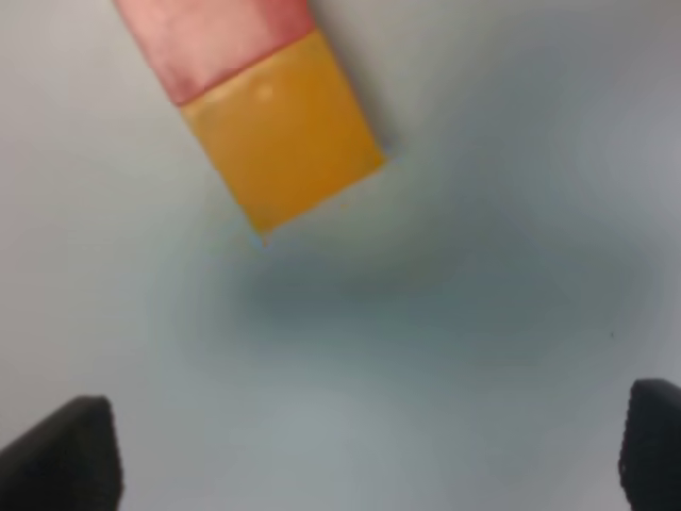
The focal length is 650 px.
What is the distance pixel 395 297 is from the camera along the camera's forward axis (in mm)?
227

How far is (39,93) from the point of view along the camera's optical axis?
0.201m

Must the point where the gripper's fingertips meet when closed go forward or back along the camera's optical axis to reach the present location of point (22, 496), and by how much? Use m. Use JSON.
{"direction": "back", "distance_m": 0.032}

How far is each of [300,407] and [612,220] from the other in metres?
0.128

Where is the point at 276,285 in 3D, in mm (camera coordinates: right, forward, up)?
(-23, 222, -10)

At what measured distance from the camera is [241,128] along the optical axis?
6.66 inches

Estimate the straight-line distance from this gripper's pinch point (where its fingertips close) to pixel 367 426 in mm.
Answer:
126

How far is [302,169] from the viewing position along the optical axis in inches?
6.85

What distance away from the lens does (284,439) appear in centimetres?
24.0

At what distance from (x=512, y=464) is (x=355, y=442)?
0.205 feet

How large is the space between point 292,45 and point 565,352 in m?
0.151

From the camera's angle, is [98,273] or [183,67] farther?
[98,273]

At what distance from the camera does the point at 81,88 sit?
0.659 feet

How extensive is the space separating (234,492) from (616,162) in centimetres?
18.0

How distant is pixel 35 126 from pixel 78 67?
23mm

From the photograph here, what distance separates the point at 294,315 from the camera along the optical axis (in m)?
0.226

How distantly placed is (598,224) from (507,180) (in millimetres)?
37

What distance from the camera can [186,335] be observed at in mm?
224

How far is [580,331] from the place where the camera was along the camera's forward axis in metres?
0.238

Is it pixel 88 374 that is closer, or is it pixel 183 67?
pixel 183 67

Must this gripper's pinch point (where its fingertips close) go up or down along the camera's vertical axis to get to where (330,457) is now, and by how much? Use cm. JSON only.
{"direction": "down", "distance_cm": 4.5}

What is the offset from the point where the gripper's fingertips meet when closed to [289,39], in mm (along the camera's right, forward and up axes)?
(-16, 43, 84)

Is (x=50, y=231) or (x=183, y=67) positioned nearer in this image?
(x=183, y=67)

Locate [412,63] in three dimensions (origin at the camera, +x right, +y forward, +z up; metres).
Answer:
(0.022, 0.205, 0.061)

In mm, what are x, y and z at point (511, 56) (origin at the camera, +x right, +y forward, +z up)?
(53, 207, 63)
